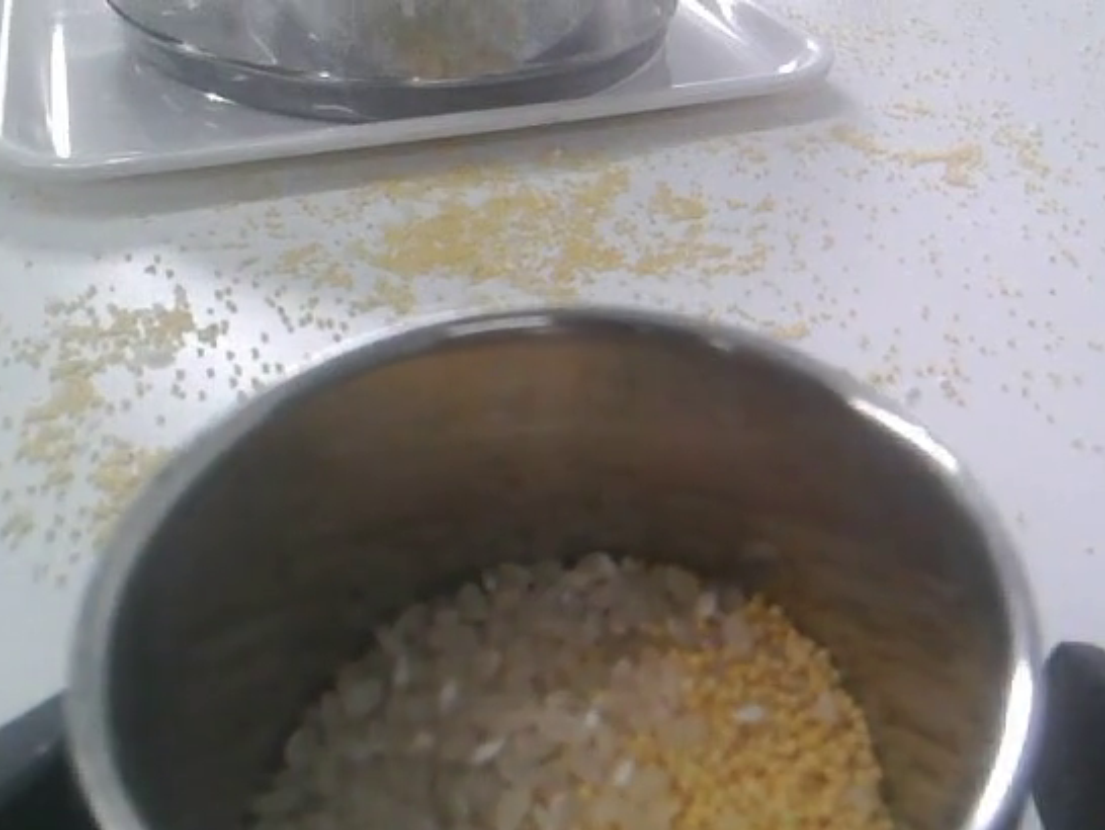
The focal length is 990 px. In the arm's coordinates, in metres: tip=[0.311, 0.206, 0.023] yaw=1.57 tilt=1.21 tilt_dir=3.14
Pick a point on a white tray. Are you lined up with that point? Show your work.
White tray: pixel (83, 112)
Spot straight below the gripper: (626, 827)
Offset right in the picture ≈ -0.159 m
Offset up in the picture ≈ 0.214 m
Picture right, in the arm's axes = (cos(yaw), sin(yaw)) = (cos(1.57), sin(1.57)) = (0.001, 1.000)
Picture up, in the arm's axes = (-sin(yaw), cos(yaw)) = (-1.000, 0.001)
Move = offset right · picture right + offset up · picture up = -0.159 · (0.001, 1.000) + 0.214 · (-1.000, 0.001) = (-0.214, -0.159) m
New position = tip + move = (0.311, 0.206) + (-0.214, -0.159) = (0.097, 0.047) m
Length of the move = √((-0.214)² + (-0.159)²) = 0.267 m
Lined up (within 0.02 m)? 0.267 ≥ 0.02, so no
